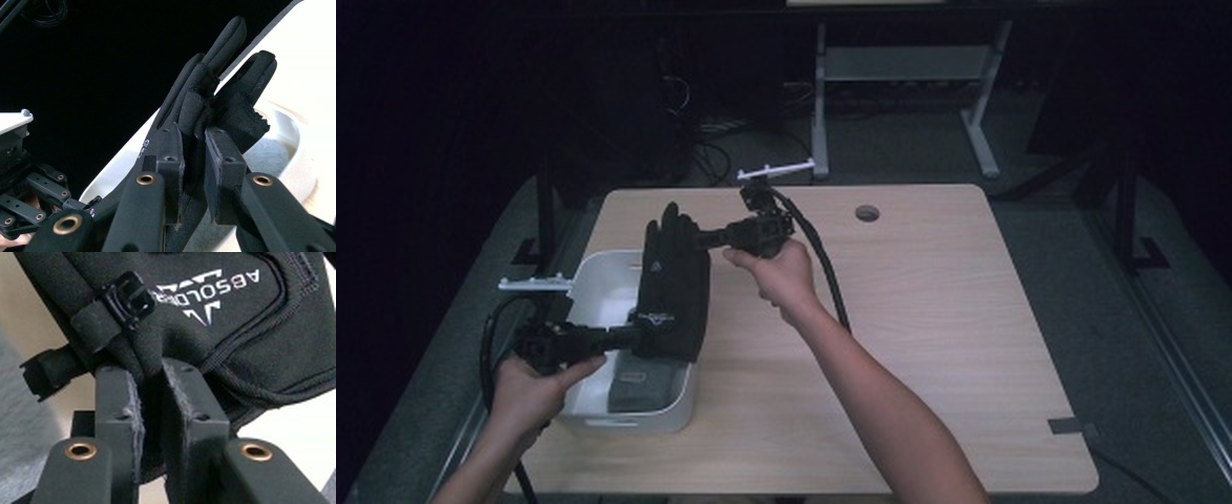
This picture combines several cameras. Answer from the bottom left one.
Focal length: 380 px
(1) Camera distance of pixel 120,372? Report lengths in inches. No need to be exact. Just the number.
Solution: 4
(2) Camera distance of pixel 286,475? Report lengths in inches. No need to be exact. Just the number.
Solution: 3
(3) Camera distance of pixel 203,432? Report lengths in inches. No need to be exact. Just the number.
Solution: 3
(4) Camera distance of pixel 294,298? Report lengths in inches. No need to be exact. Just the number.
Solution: 5
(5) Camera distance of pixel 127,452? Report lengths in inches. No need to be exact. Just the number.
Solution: 3
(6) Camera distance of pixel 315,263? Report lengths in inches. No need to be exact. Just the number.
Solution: 6
